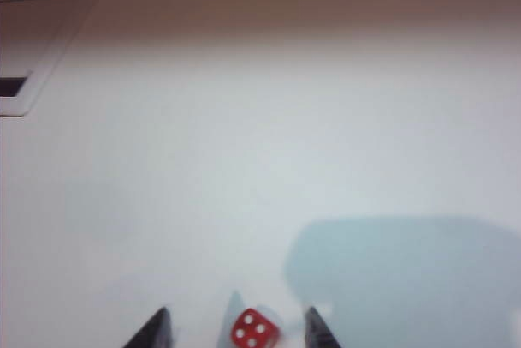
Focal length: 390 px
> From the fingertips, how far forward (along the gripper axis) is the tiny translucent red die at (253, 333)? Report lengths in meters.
Roughly 0.015 m.
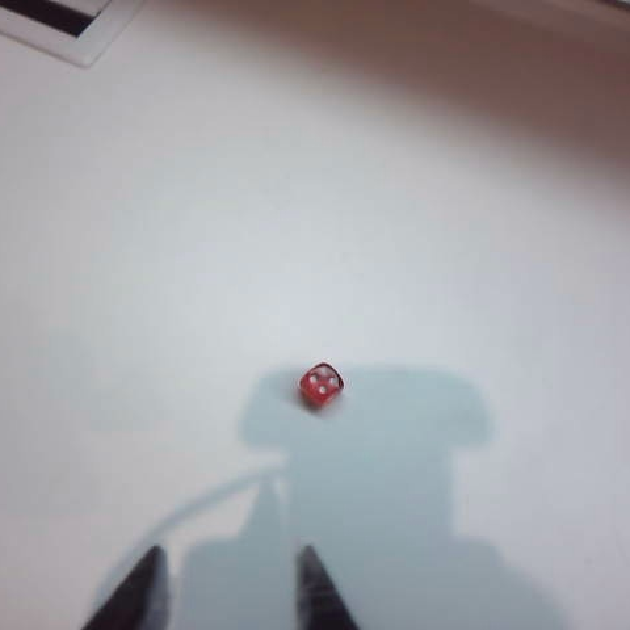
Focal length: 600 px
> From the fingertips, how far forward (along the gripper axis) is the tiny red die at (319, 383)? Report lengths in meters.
Roughly 0.103 m.
